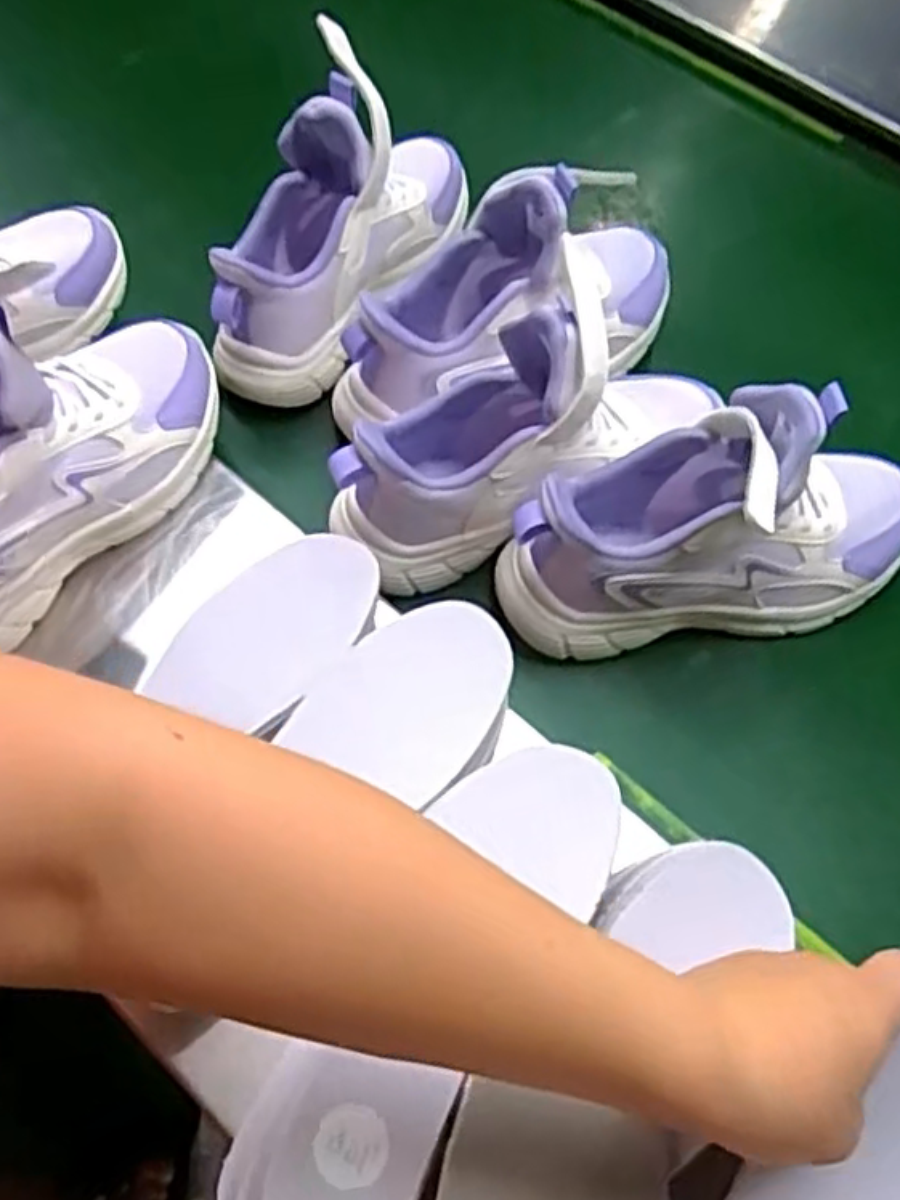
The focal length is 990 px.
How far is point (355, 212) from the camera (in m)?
0.58
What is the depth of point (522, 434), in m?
0.51
